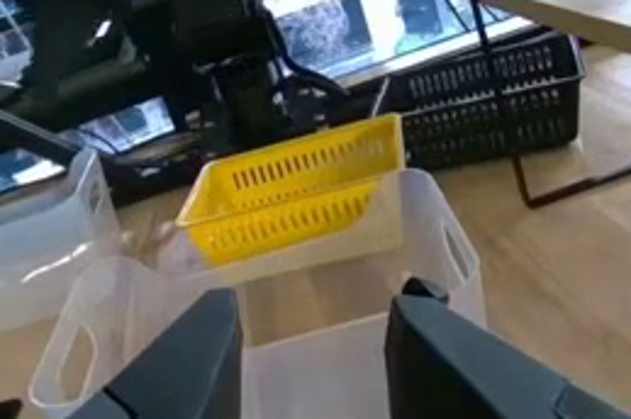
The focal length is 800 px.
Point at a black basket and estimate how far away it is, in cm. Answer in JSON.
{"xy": [459, 132], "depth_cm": 58.9}
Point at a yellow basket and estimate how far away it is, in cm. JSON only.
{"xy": [286, 205], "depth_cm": 50.5}
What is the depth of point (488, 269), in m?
0.457
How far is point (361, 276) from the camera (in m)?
0.498
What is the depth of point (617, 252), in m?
0.429
